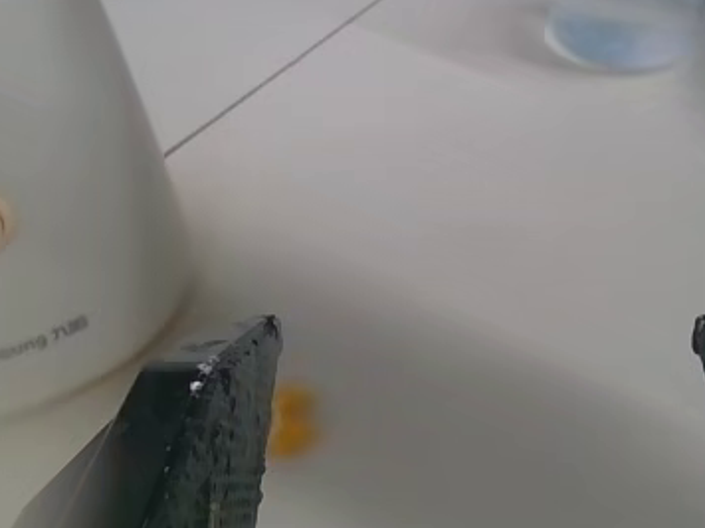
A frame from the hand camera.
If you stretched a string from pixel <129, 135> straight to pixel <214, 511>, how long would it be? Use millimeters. Close to 210 mm.
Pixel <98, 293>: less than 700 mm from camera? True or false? true
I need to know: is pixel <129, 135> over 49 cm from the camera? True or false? false
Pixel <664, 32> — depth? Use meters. Close to 0.418 m.
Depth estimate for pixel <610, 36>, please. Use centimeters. I'd estimate 42.0 cm.
